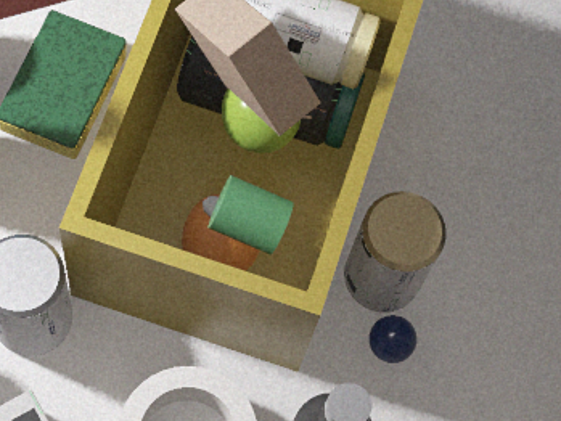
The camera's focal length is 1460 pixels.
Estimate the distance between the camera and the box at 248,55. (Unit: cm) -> 105.4 centimetres
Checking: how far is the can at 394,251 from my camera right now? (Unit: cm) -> 112.6 centimetres
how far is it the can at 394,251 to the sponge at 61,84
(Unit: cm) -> 33.3 centimetres
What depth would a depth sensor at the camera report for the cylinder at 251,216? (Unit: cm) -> 112.2 centimetres
